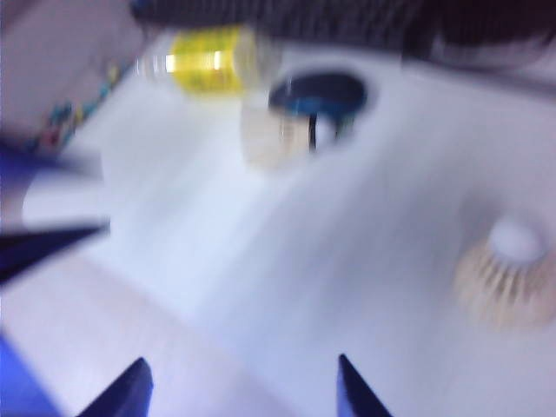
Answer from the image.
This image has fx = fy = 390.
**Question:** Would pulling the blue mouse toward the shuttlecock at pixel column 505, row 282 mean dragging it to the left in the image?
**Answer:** no

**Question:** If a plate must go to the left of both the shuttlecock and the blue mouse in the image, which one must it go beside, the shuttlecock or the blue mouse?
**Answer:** the blue mouse

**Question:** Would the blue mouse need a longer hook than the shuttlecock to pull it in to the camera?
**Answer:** yes

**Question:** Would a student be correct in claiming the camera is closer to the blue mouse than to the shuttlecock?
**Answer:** no

